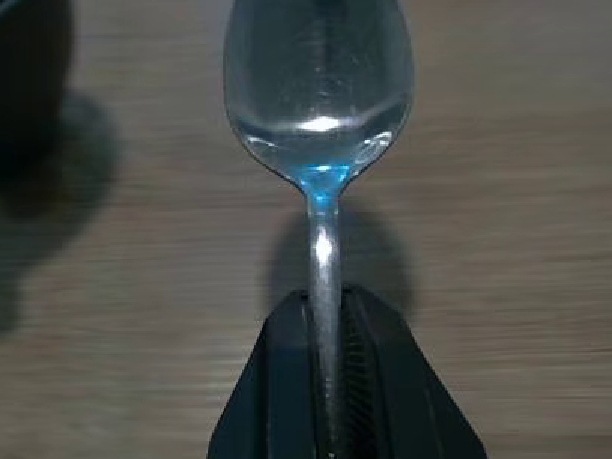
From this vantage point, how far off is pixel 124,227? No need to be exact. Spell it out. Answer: nineteen centimetres
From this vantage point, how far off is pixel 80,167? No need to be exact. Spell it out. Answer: twenty-one centimetres
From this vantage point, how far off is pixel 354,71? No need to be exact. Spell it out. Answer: twelve centimetres
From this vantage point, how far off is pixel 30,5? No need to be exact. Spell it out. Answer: sixteen centimetres
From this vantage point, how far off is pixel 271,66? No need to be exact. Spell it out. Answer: twelve centimetres
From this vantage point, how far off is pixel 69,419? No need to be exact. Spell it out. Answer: sixteen centimetres
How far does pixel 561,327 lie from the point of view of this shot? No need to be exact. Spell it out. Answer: seventeen centimetres
